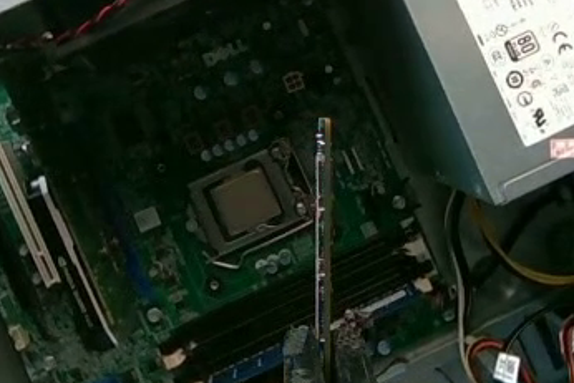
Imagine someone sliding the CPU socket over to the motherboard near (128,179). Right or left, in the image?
left
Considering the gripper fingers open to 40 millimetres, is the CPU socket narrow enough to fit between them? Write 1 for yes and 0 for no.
0
